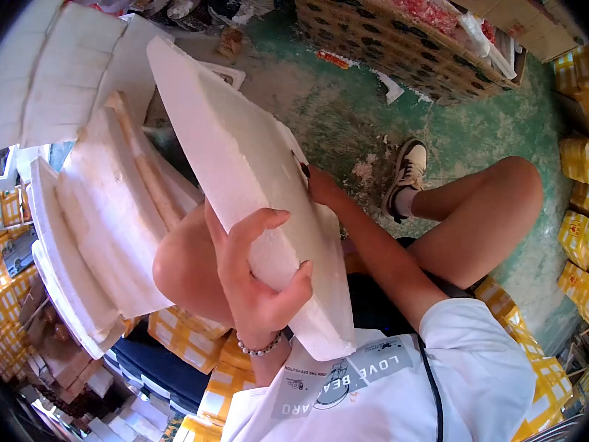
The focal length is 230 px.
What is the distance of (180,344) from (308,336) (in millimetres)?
1144

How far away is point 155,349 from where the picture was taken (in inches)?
40.82

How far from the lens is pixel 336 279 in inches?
15.01

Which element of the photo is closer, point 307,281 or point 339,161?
point 307,281

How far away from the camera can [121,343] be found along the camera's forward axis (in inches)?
35.50

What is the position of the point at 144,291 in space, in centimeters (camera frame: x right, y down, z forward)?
(-42.8, 19.8, 51.7)

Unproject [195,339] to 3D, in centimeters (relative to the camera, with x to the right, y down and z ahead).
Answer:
(-50.8, 60.3, 95.9)

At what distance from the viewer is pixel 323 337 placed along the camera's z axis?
0.719 ft

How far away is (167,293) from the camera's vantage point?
1.029 ft

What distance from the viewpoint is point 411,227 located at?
0.75 metres

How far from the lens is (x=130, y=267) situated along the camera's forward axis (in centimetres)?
49.7

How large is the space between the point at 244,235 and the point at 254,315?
0.08 m

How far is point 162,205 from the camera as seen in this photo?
0.49m

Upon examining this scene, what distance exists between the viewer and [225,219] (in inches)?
7.72

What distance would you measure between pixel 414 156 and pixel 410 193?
5.24 inches

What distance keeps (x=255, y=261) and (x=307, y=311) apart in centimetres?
7.2

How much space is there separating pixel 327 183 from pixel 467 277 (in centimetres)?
38.4

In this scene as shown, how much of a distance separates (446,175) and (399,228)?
272 millimetres

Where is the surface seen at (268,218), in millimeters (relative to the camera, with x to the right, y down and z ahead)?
(-20, -2, 175)
